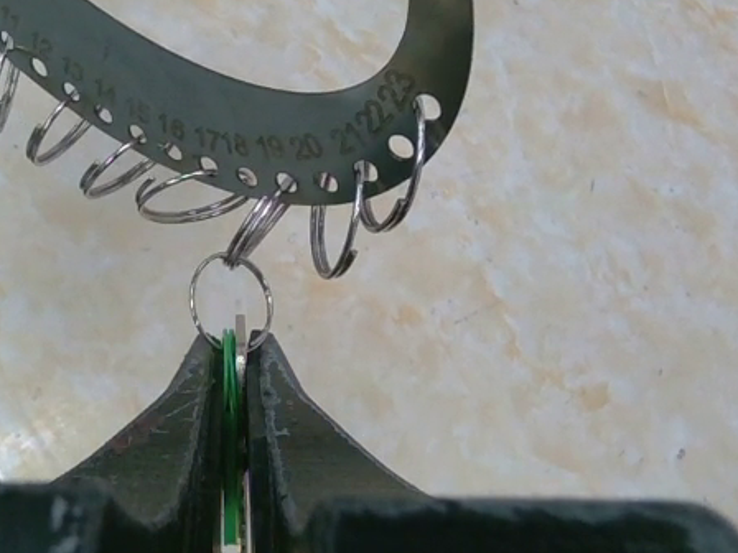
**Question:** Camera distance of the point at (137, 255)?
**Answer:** 34 cm

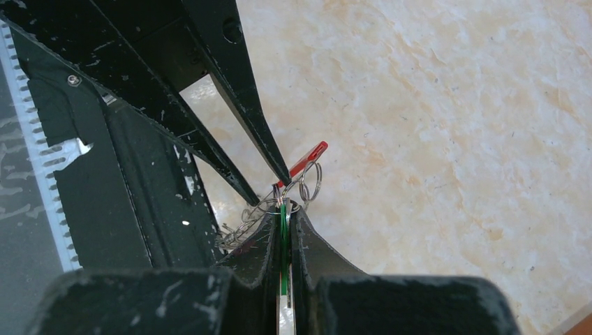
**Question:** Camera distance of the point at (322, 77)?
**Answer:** 33 cm

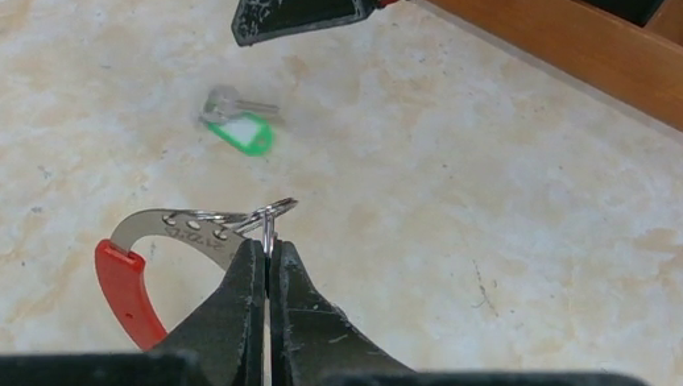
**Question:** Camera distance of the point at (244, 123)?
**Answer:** 35 cm

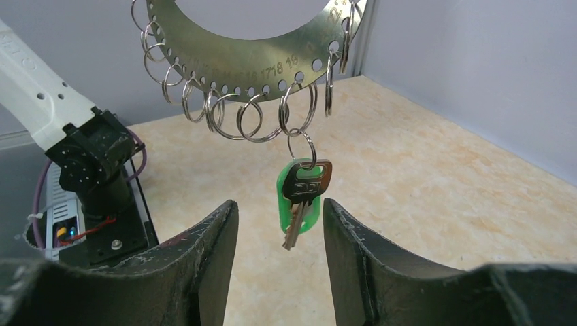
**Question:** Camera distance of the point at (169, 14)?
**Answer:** 15 cm

